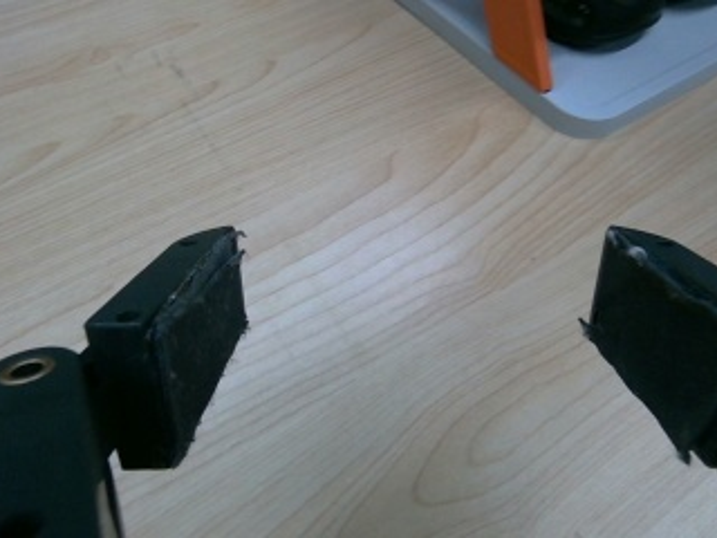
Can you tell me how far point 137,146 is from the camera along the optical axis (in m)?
0.240

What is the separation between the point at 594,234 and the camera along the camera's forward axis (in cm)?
20.4

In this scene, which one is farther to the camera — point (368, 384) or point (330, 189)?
point (330, 189)

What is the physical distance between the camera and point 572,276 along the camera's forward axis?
0.193 m

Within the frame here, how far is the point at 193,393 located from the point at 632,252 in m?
0.082

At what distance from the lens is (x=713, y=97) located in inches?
9.76

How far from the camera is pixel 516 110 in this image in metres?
0.246

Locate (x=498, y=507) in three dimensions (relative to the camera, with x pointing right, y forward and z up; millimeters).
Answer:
(44, 150, -75)

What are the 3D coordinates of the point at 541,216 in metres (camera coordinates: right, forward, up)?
(0.081, 0.210, 0.023)

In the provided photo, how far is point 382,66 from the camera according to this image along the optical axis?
26.8 cm

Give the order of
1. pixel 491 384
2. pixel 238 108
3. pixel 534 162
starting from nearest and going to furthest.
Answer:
1. pixel 491 384
2. pixel 534 162
3. pixel 238 108

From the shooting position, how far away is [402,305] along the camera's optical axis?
18.9cm

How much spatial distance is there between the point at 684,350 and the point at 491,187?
15.2cm

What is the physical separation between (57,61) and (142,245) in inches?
5.80

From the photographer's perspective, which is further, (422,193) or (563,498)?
(422,193)

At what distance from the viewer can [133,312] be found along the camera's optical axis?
73 millimetres

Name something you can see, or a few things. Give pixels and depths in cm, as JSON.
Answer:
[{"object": "orange support", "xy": [518, 39], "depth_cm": 22.9}]

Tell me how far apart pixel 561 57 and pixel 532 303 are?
150 millimetres
